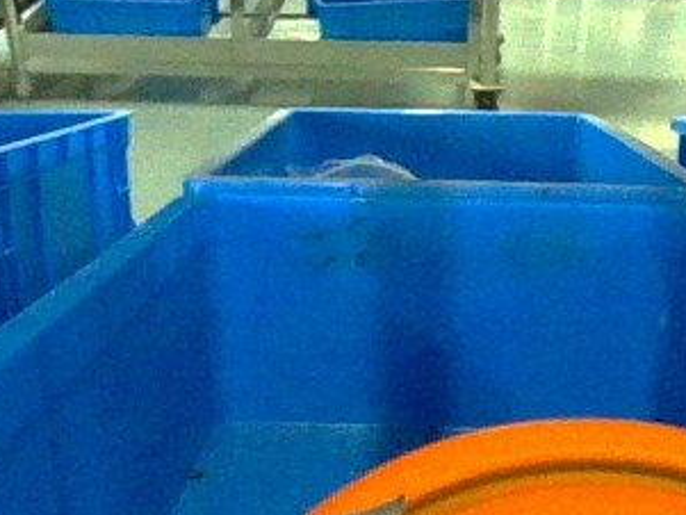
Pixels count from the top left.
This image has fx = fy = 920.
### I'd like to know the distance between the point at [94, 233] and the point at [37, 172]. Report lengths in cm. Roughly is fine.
14

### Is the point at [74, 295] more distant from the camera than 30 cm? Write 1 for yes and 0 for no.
1

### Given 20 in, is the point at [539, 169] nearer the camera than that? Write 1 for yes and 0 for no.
0

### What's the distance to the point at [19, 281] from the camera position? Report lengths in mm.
758

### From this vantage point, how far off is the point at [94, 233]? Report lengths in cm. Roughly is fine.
94

